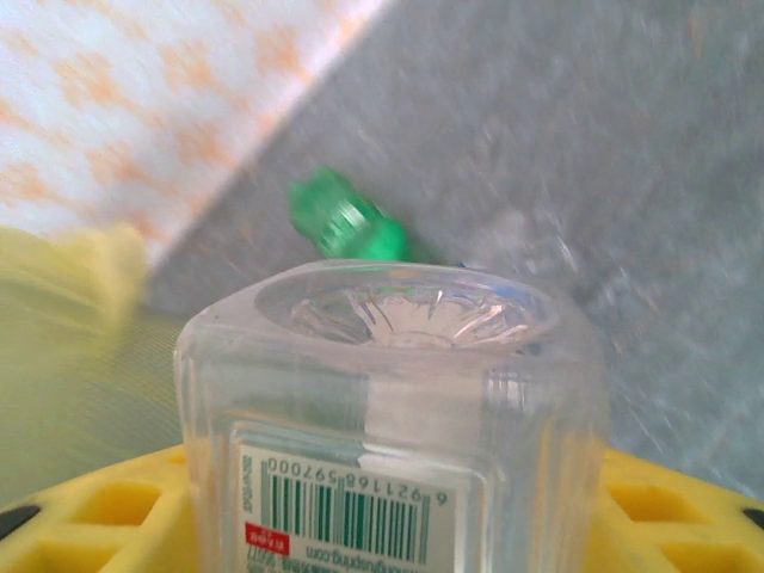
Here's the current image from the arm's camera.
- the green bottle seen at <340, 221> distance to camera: 0.349m
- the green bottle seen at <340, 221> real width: 0.055m
